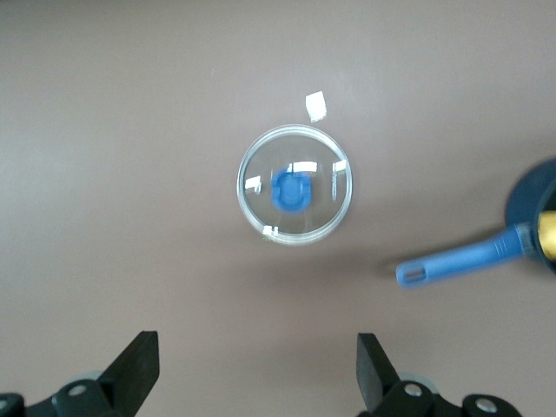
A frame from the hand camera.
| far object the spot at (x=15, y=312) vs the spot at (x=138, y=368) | the spot at (x=15, y=312) |
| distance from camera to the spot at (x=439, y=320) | 52 centimeters |
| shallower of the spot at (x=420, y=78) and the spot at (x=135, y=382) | the spot at (x=135, y=382) |
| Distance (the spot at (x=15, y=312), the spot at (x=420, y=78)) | 78 centimeters |
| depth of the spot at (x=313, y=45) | 47 centimeters |
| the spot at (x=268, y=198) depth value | 51 centimeters |
